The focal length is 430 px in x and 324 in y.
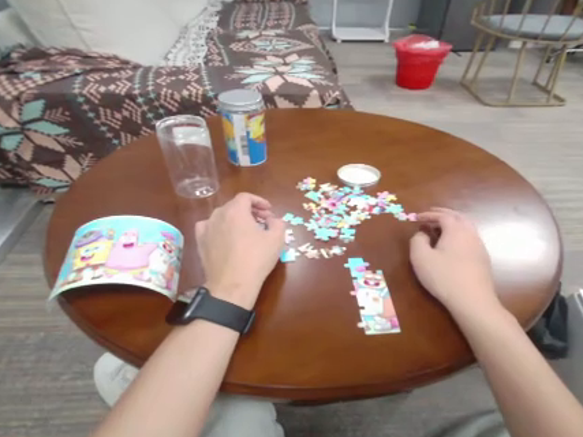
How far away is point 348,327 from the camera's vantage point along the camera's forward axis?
1.213ft

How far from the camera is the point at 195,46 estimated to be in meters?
1.63

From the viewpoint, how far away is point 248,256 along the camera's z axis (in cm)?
37.5

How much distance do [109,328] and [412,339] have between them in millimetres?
251

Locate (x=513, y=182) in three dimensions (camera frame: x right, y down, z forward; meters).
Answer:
(0.300, -0.066, 0.555)

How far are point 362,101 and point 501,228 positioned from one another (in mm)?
1892

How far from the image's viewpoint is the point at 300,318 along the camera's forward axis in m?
0.38

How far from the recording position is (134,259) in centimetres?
38.5

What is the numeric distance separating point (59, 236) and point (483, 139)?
180.2 centimetres

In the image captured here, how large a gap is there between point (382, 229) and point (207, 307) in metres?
0.22

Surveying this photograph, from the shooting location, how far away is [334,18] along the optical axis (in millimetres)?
3014

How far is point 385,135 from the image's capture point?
0.64m

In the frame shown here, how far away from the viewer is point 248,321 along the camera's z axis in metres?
0.34

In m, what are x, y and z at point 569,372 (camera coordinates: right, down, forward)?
(0.598, 0.437, 0.923)

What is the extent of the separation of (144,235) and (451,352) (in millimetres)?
300

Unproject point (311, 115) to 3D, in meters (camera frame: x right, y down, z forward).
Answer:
(0.032, -0.217, 0.655)

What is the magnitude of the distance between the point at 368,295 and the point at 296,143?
35.0 cm

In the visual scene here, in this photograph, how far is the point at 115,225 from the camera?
0.42 m
